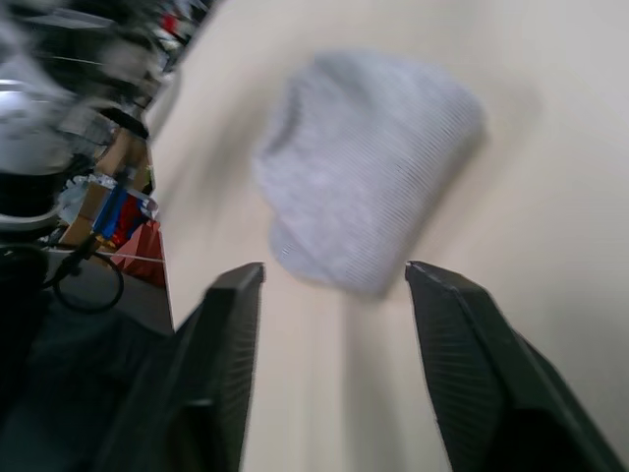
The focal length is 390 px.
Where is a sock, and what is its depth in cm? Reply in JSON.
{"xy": [369, 187], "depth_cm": 15.2}
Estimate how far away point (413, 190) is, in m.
0.143
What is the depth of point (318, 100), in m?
0.186
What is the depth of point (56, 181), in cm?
29.5
